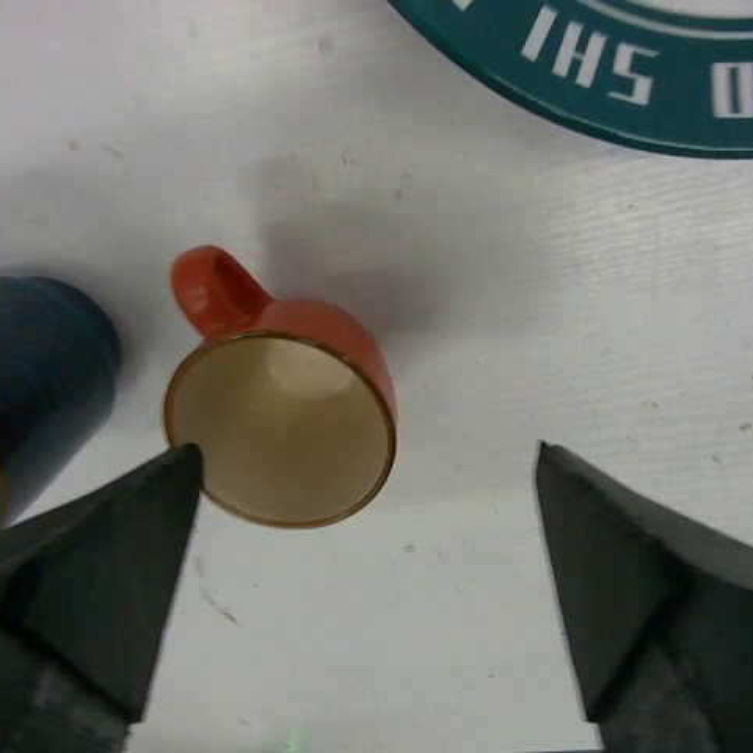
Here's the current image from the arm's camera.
A sideways reach starts at the dark blue mug at (2, 364) and ends at the orange mug at (281, 396). Which image direction is that, left or right? right
Suppose the orange mug at (281, 396) stays put and the dark blue mug at (2, 364) gets nudged away from it. Seen from the camera, does the dark blue mug at (2, 364) slide left or right? left
